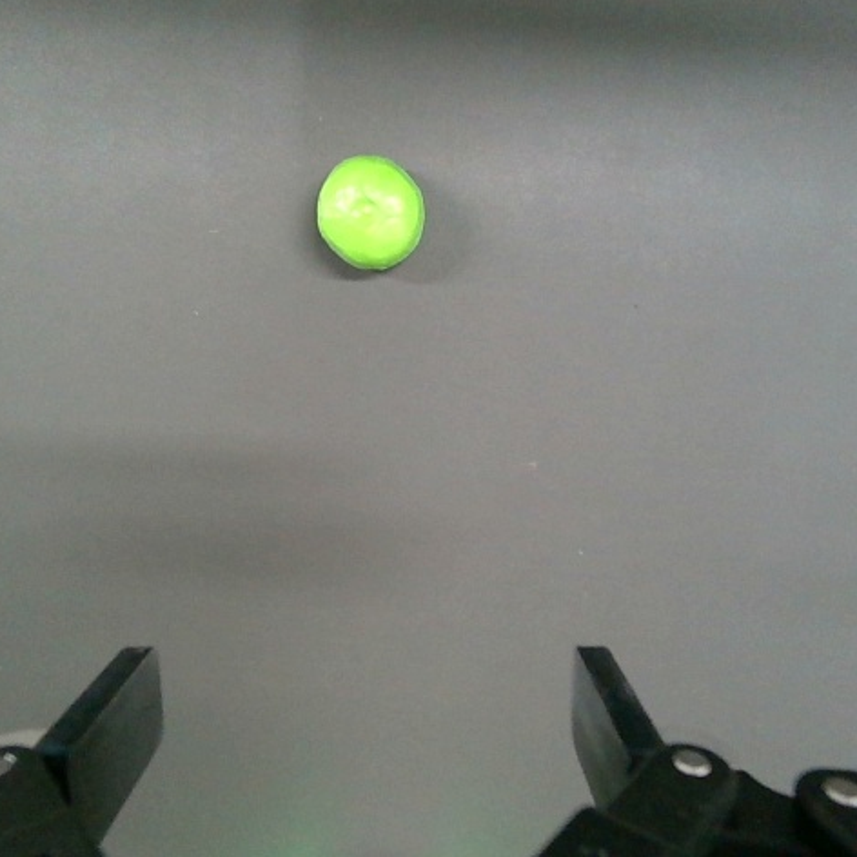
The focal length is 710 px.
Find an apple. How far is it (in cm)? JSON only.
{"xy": [371, 213], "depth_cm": 46.2}
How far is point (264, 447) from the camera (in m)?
0.570
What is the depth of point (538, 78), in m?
0.504
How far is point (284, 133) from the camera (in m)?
0.516
